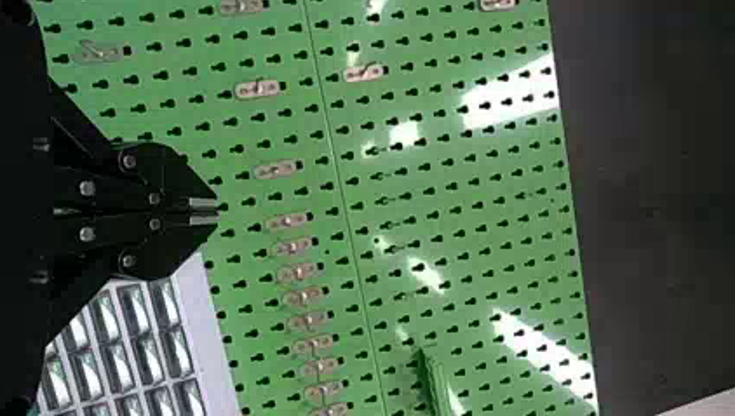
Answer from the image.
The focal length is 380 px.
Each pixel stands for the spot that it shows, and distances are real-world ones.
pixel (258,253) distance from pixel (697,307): 1.126 m.
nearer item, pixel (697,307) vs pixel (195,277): Pixel (195,277).
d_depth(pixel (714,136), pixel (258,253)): 0.224 m.
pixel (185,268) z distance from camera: 0.583 m.
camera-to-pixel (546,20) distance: 0.774 m.
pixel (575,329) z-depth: 0.843 m.
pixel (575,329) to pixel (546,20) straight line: 0.674 m.
